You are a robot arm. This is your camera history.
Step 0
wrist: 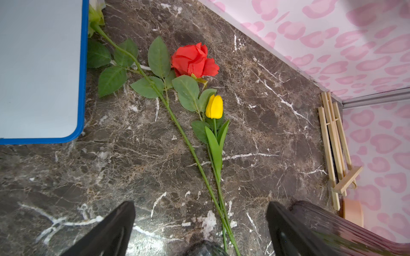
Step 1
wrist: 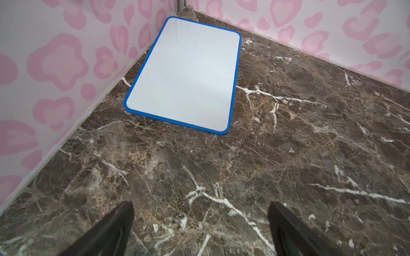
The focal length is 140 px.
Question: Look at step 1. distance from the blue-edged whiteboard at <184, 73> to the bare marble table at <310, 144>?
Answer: 11.5 inches

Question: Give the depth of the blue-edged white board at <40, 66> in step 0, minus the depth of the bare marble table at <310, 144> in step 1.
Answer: -4.5 inches

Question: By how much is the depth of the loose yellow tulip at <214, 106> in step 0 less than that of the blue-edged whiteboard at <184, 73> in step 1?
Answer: 1.8 inches

